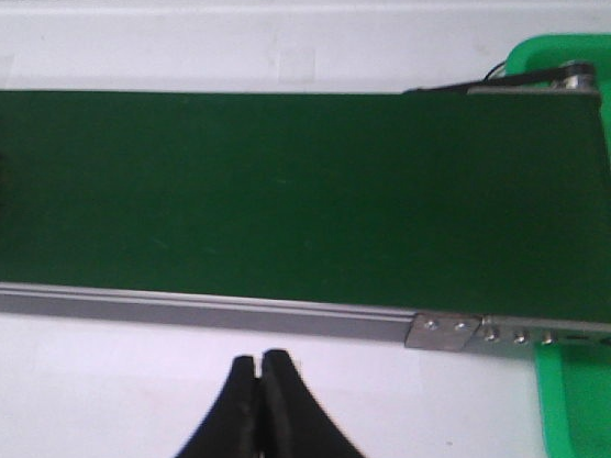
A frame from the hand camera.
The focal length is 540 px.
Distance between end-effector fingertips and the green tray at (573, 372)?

291 mm away.

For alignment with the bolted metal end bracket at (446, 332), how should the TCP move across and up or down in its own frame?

It's 105 mm to the right and 83 mm down in the gripper's frame.

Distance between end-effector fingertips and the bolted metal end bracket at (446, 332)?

222 mm away.

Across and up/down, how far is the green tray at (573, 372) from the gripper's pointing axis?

In gripper coordinates, pointing the fingers straight at the green tray at (573, 372) calls for a shift of 189 mm to the right and 117 mm down.

